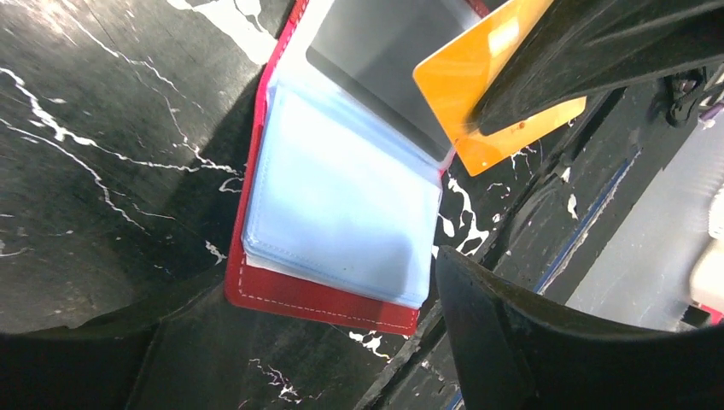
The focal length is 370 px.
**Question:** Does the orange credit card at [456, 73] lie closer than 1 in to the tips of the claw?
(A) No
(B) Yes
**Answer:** A

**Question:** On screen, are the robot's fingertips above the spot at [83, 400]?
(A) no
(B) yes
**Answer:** B

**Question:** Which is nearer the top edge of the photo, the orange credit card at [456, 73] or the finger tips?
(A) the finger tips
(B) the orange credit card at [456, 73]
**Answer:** B

